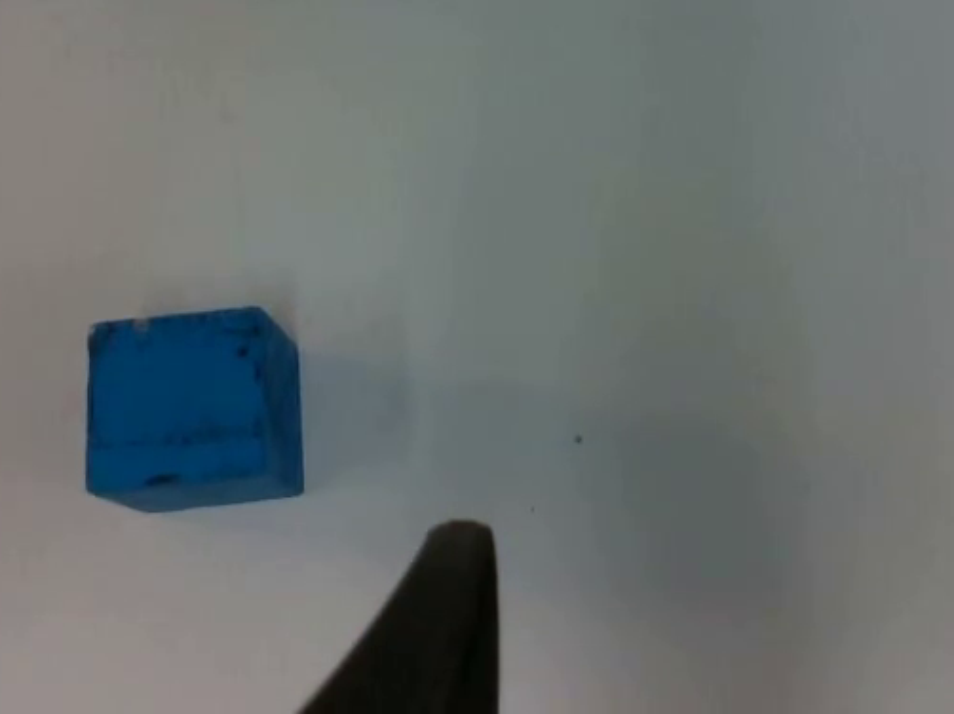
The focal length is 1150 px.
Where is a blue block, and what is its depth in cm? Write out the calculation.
Pixel: (192, 392)
Endpoints: (87, 413), (300, 405)
Apparent span = √((300 − 87)² + (413 − 405)²) = 213 px
True span ≈ 6.4 cm
Depth = focal length × true span / apparent span = 1150 × 6.4 / 213 = 34.6 cm
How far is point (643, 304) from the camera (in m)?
0.391
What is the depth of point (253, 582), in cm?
36.1
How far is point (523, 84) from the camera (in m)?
0.417
